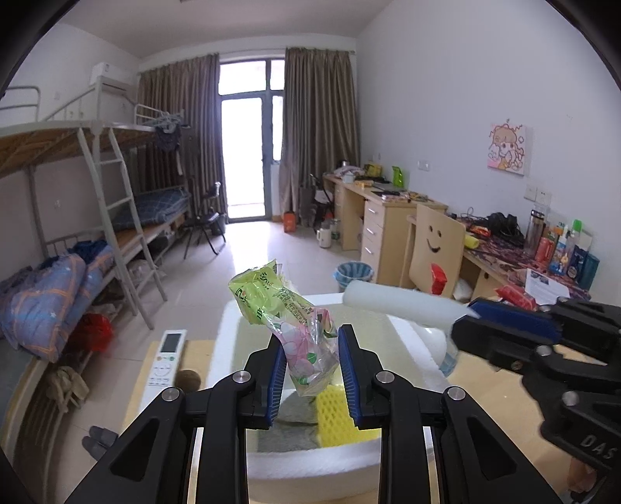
Input: Assess if point (495, 156) is at a larger distance from the camera than point (399, 267).
1. Yes 2. No
Output: 2
Input: depth from camera for point (143, 256)
1. 1.26 m 2. 1.84 m
Output: 2
Input: How far away does point (208, 349) sit from the point where this was shot?
1. 0.71 m 2. 1.35 m 3. 0.37 m
Output: 3
